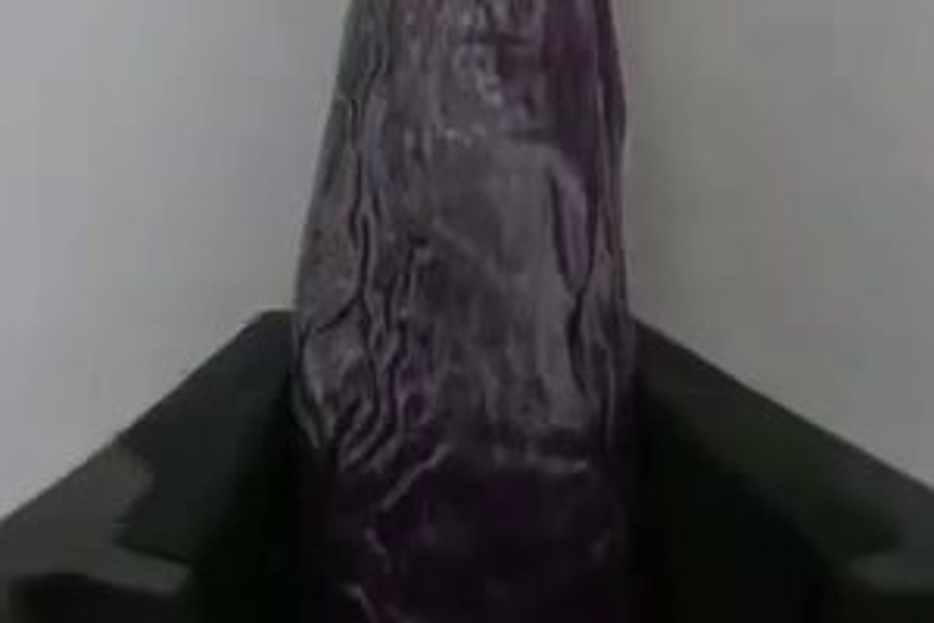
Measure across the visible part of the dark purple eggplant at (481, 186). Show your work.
Physical size ≈ 2.6 cm
Opposite edges: (316, 189), (621, 185)
Size in pixels = √((621 - 316)² + (189 - 185)²) = 305 px
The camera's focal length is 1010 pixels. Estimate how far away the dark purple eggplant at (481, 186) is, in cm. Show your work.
Depth = focal length × physical size / size in pixels = 1010 × 2.6 / 305 = 8.6 cm
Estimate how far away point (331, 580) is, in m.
0.082
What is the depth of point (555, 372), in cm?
8.1
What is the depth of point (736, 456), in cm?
7.2
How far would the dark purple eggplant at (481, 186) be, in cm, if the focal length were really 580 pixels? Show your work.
Depth = focal length × physical size / size in pixels = 580 × 2.6 / 305 = 4.9 cm
